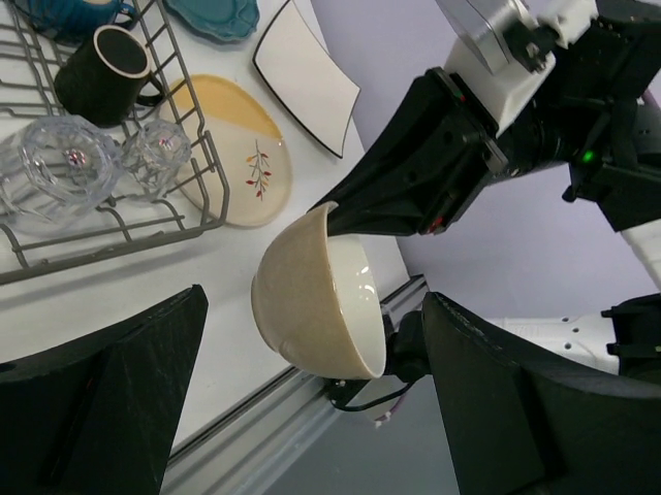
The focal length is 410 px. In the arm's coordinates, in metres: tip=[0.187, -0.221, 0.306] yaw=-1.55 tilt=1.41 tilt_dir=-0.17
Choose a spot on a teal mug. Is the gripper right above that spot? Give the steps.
Teal mug: at (67, 21)
Going straight down, the gripper lands at: (43, 369)
Gap right in the picture ≈ -0.079 m (measured in the arm's xy plane; from this camera angle, the point appears right of the landing spot)
Gap up in the picture ≈ 0.296 m
Picture right, in the arm's axes = (cos(yaw), sin(yaw)) = (cos(-1.55), sin(-1.55)) = (0.021, -1.000)
Picture up, in the arm's axes = (-sin(yaw), cos(yaw)) = (1.000, 0.021)
Move = gap right × picture right + gap up × picture up = -0.079 × (0.021, -1.000) + 0.296 × (1.000, 0.021) = (0.294, 0.085) m
New position = tip + move = (0.187, -0.221) + (0.294, 0.085) = (0.481, -0.136) m
Distance to move = √(0.294² + 0.085²) = 0.306 m
Lined up (within 0.02 m)? 0.306 ≥ 0.02, so no
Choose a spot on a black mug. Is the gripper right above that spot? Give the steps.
Black mug: at (99, 83)
Going straight down, the gripper lands at: (43, 369)
Gap right in the picture ≈ -0.043 m (measured in the arm's xy plane; from this camera angle, the point appears right of the landing spot)
Gap up in the picture ≈ 0.234 m
Picture right, in the arm's axes = (cos(yaw), sin(yaw)) = (cos(-1.55), sin(-1.55)) = (0.021, -1.000)
Picture up, in the arm's axes = (-sin(yaw), cos(yaw)) = (1.000, 0.021)
Move = gap right × picture right + gap up × picture up = -0.043 × (0.021, -1.000) + 0.234 × (1.000, 0.021) = (0.233, 0.048) m
New position = tip + move = (0.187, -0.221) + (0.233, 0.048) = (0.420, -0.173) m
Distance to move = √(0.233² + 0.048²) = 0.238 m
Lined up (within 0.02 m)? 0.238 ≥ 0.02, so no
